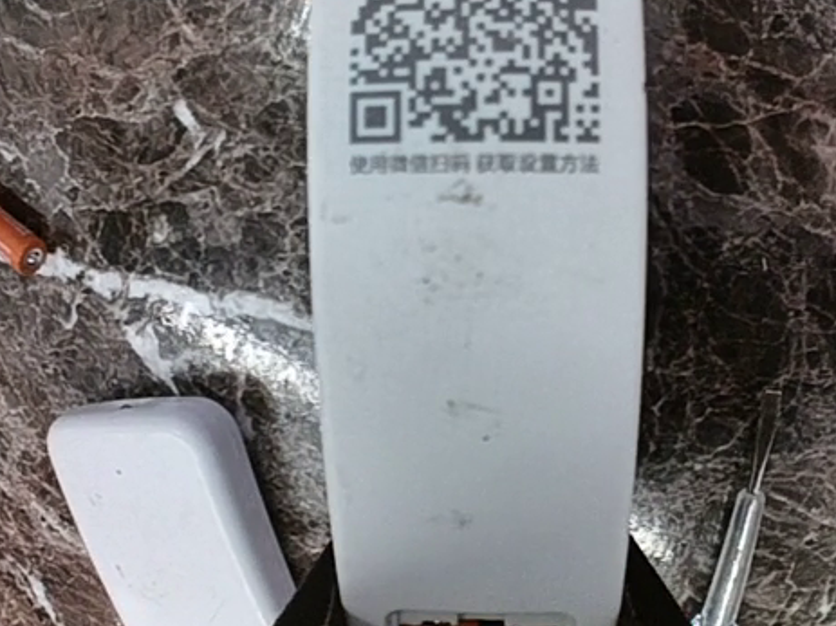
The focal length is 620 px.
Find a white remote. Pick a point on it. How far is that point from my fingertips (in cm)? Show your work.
Where the fingertips would meet: pixel (478, 550), depth ≈ 9.4 cm
White remote: pixel (479, 64), depth ≈ 5.9 cm
Forward = object depth − fingertip depth = 5.9 − 9.4 = -3.5 cm
Right of the fingertips ≈ 0.0 cm
Down from the fingertips ≈ -6.9 cm
Distance = √(forward² + right² + down²) = √((-3.5)² + 0.0² + (-6.9)²) = 7.7 cm
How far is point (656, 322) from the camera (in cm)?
11.4
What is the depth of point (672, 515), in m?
0.118
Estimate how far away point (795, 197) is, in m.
0.107
